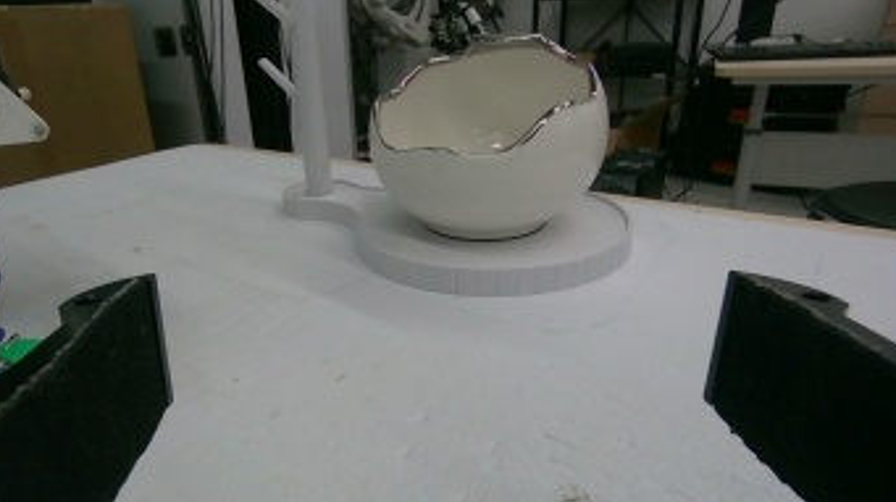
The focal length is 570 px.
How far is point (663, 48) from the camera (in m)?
2.662
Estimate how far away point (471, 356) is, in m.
0.238
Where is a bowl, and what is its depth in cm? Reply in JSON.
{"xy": [490, 122], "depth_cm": 35.7}
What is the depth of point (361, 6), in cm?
242.3
